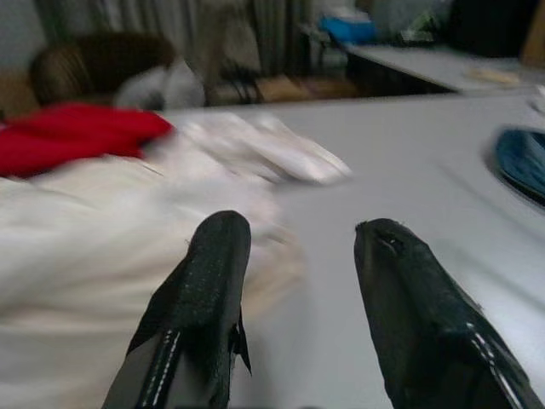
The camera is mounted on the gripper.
Which sits closer to the camera, the surface at [511, 76] or the surface at [348, 165], in this frame?
(A) the surface at [348, 165]
(B) the surface at [511, 76]
A
In this photo, does the surface at [305, 154] lie less than 20 centimeters from the point the shot was taken from?
(A) Yes
(B) No
B
What's the depth of the surface at [521, 193] in this frame?
(A) 38.2 centimeters
(B) 18.9 centimeters
A
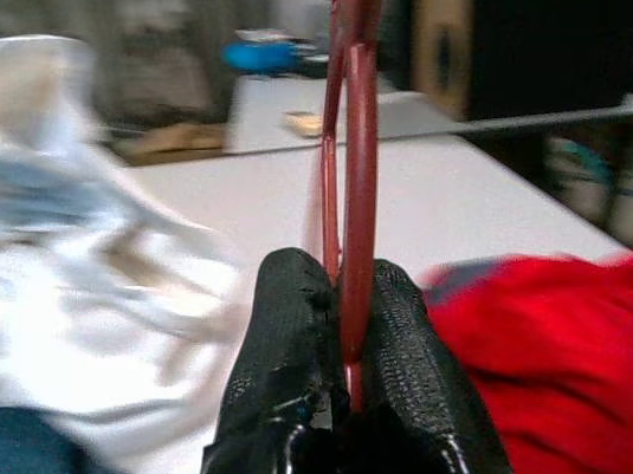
Which sits closer to the camera, the surface at [454, 102] or the surface at [295, 286], in this frame?
(A) the surface at [454, 102]
(B) the surface at [295, 286]
B
In this photo, does the surface at [433, 30] lie less than 40 centimeters from the point the shot was taken from?
(A) Yes
(B) No
B
What's the depth of the surface at [36, 272] in this frame?
(A) 36.1 centimeters
(B) 21.8 centimeters
(C) 13.1 centimeters
B
